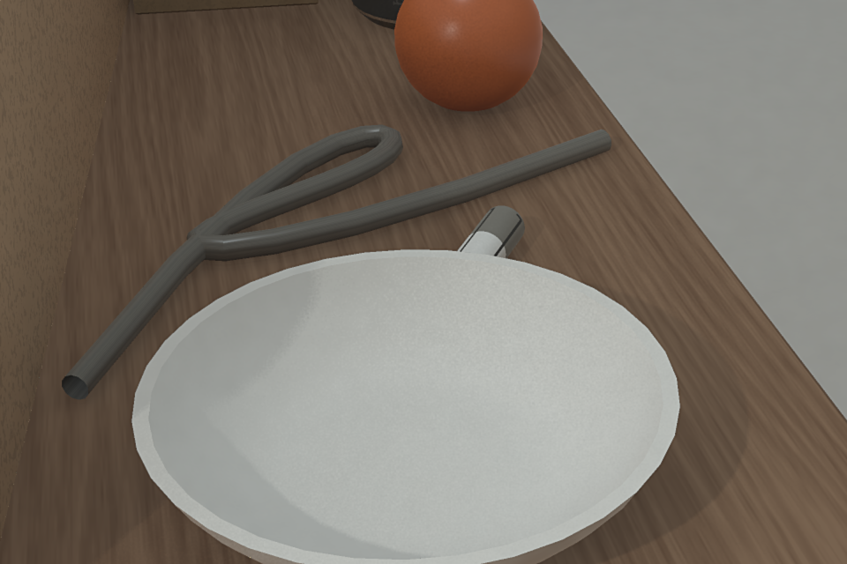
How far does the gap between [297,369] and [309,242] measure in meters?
0.064

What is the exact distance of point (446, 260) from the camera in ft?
1.021

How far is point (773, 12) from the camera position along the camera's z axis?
2.390 metres

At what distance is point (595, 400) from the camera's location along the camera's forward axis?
28.6cm

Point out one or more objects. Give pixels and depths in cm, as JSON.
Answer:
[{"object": "bowl", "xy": [406, 411], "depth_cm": 29.6}]

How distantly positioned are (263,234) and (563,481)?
11.6 cm

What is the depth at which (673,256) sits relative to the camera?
1.163 ft

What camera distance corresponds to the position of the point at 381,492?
27.5cm

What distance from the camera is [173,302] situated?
34.2cm

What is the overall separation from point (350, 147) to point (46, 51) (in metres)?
0.090

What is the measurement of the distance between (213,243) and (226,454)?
87mm

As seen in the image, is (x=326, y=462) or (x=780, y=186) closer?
(x=326, y=462)

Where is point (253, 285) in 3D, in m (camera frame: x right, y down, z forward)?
(-0.035, 0.001, 0.303)

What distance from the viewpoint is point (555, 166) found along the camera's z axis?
0.391 metres

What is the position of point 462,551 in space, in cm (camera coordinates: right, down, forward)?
(0.7, 4.8, 26.0)

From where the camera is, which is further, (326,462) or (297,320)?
(297,320)

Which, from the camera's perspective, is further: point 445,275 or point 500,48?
point 500,48

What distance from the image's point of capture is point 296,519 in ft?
0.882
